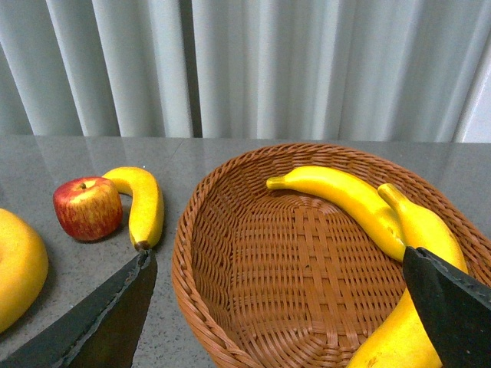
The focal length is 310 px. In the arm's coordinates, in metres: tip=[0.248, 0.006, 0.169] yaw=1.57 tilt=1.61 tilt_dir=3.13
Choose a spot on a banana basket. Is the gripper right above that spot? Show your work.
Banana basket: at (192, 253)
Going straight down, the gripper lands: below the picture
Error right in the picture ~ -0.054 m
Error up in the picture ~ 0.119 m
Picture right, in the arm's axes = (cos(yaw), sin(yaw)) = (cos(1.57), sin(1.57)) = (0.001, 1.000)
Picture up, in the arm's axes = (-sin(yaw), cos(yaw)) = (-1.000, 0.001)
Move = error right * picture right + error up * picture up = -0.054 * (0.001, 1.000) + 0.119 * (-1.000, 0.001) = (-0.119, -0.054) m
New position = tip + move = (0.248, 0.006) + (-0.119, -0.054) = (0.129, -0.048) m
Distance to move = sqrt((-0.119)**2 + (-0.054)**2) = 0.131 m
Lined up (within 0.02 m)? 0.131 >= 0.02, so no
